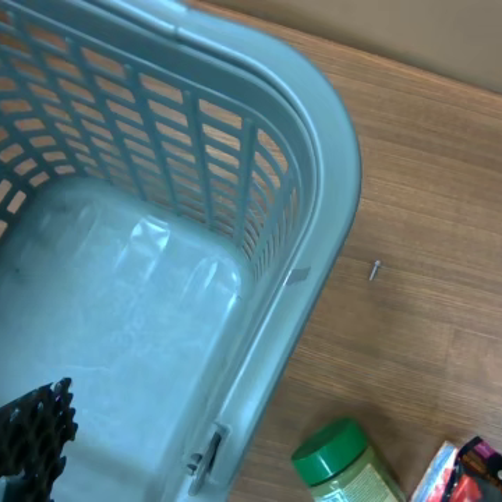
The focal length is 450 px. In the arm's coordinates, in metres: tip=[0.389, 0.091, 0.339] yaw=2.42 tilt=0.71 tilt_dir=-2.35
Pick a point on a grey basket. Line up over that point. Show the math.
Grey basket: pixel (14, 96)
Going straight down, the gripper lands at: (275, 394)
Error right in the image: about -0.187 m
Error up in the image: about 0.194 m
Image right, in the arm's axes = (cos(yaw), sin(yaw)) = (cos(2.42), sin(2.42)) = (-0.751, 0.661)
Image up, in the arm's axes = (-sin(yaw), cos(yaw)) = (-0.661, -0.751)
Move = error right * image right + error up * image up = -0.187 * (-0.751, 0.661) + 0.194 * (-0.661, -0.751) = (0.012, -0.269) m
Target = tip + move = (0.389, 0.091) + (0.012, -0.269) = (0.401, -0.178) m
Length of the move = sqrt(0.012^2 + (-0.269)^2) = 0.269 m
Already lined up (within 0.02 m)? 0.269 >= 0.02, so no
